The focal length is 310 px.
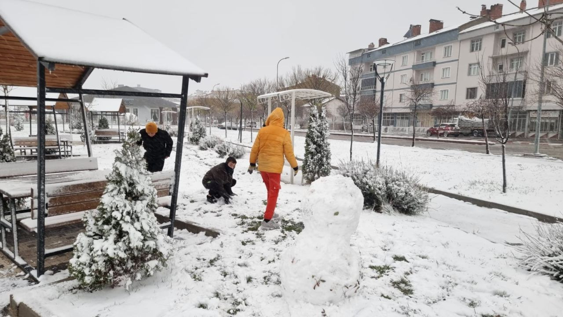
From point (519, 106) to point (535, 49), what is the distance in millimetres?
27558

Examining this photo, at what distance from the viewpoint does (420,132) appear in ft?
133

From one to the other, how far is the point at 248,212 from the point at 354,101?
1099 cm

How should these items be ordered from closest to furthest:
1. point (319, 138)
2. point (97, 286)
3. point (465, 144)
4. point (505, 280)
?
point (97, 286)
point (505, 280)
point (319, 138)
point (465, 144)

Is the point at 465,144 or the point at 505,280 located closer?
the point at 505,280

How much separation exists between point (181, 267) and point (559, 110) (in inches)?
1519

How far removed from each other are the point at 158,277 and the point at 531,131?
3933 centimetres

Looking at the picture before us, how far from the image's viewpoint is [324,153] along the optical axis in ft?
28.0

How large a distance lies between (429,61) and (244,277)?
1755 inches

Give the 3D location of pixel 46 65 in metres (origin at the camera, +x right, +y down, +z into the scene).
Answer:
(-2.05, -0.81, 2.68)

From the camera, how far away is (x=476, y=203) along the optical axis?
24.6 ft

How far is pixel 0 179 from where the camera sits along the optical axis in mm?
4227

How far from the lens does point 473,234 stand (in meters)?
5.21

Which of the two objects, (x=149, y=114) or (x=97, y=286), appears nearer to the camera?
(x=97, y=286)

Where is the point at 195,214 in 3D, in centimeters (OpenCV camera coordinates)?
(-153, 100, 546)

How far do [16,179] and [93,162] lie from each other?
3.78 feet

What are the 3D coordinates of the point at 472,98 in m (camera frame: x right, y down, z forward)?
(21.74, -6.83, 34.94)

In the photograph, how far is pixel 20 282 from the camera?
3.24m

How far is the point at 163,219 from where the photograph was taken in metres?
5.02

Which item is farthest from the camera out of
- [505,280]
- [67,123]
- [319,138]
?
[67,123]

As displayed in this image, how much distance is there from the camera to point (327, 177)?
115 inches

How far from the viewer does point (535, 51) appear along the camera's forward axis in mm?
30188

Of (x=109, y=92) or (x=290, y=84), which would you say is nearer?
(x=109, y=92)
